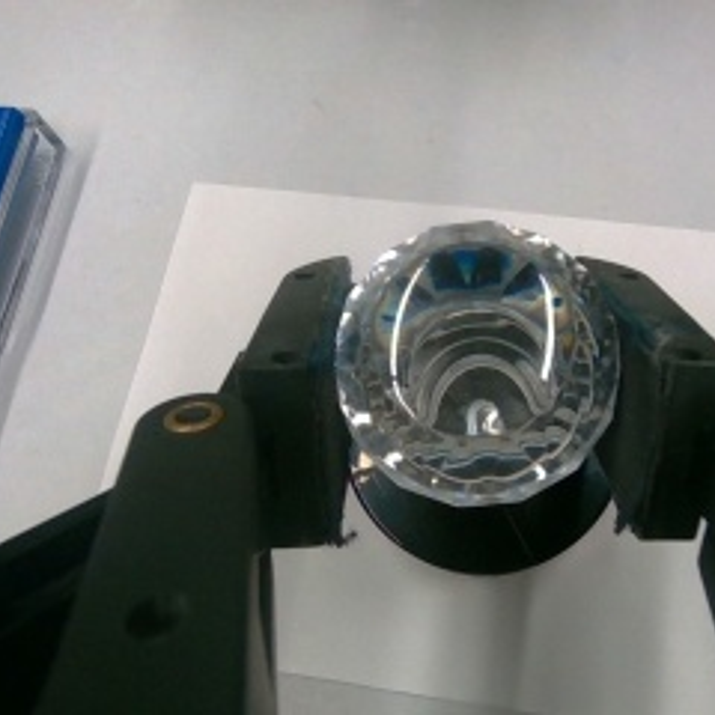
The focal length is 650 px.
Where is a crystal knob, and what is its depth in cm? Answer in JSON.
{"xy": [475, 335], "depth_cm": 10.3}
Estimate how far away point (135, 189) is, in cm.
15.9
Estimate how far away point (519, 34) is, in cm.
16.6
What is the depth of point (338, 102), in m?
0.163
